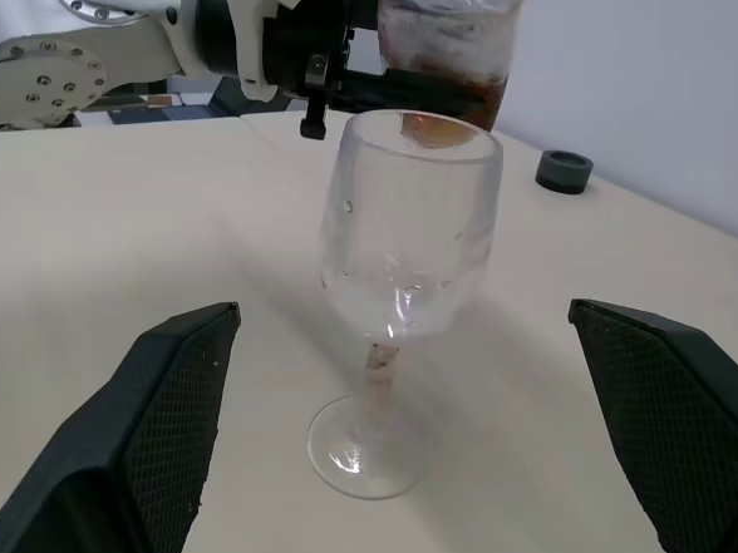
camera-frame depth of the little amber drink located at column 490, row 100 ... 0.244 m
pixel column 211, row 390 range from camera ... 0.084 m
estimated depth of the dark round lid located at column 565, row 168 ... 0.608 m
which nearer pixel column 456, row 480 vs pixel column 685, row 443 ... pixel column 685, row 443
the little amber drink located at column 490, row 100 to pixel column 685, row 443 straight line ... 0.207 m
